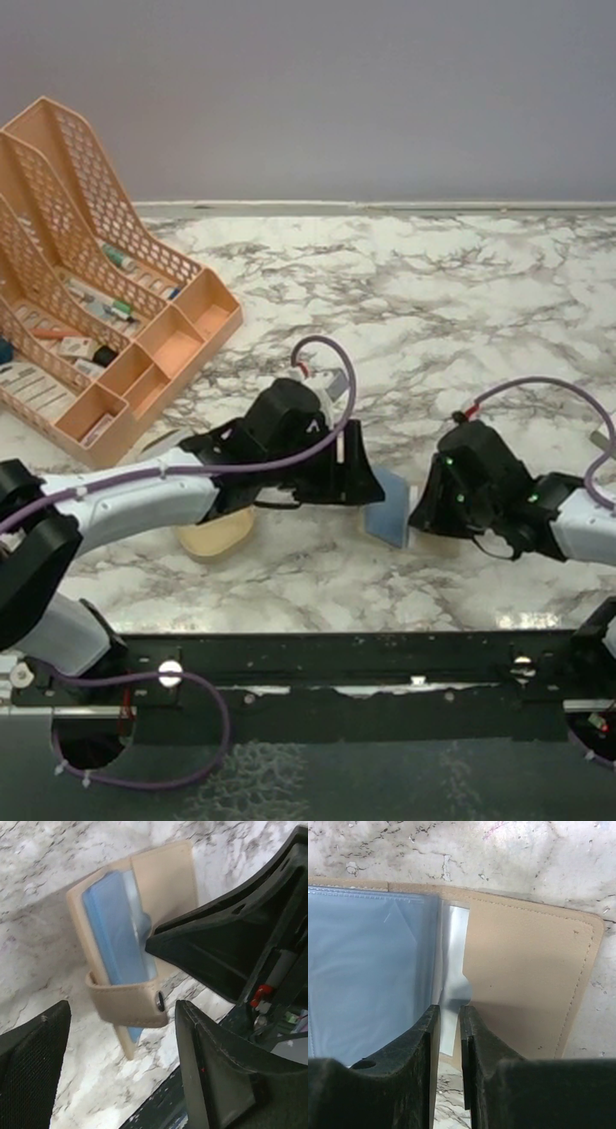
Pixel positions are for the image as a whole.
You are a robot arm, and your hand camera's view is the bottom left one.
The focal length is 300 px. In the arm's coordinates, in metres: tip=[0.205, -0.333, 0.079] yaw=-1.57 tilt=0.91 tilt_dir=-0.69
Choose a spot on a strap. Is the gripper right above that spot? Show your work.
Strap: at (131, 1000)
Where the gripper would land: (112, 1002)
Offset right in the image ≈ 0.005 m
Offset up in the image ≈ 0.002 m
Image right, in the arm's axes = (cos(yaw), sin(yaw)) = (cos(-1.57), sin(-1.57)) = (0.001, -1.000)
Image up, in the arm's axes = (-sin(yaw), cos(yaw)) = (1.000, 0.001)
Move = offset right * image right + offset up * image up = 0.005 * (0.001, -1.000) + 0.002 * (1.000, 0.001) = (0.002, -0.005) m
Target = tip + move = (0.205, -0.333) + (0.002, -0.005) = (0.207, -0.338) m
Length of the move = sqrt(0.002^2 + (-0.005)^2) = 0.005 m
Lined up (within 0.02 m)? 0.005 < 0.02, so yes
